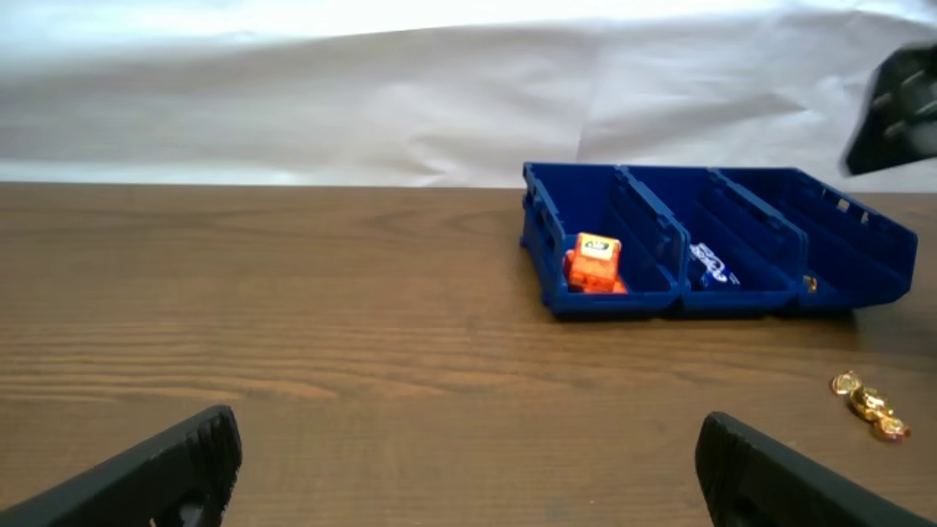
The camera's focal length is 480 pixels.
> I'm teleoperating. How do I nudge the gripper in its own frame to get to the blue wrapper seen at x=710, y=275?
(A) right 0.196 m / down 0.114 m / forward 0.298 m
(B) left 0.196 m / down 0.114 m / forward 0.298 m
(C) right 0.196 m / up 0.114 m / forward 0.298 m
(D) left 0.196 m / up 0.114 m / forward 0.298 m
A
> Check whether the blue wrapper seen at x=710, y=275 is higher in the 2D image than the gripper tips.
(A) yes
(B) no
A
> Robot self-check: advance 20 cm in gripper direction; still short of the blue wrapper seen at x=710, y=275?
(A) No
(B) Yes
B
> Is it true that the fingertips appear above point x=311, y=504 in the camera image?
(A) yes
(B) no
A
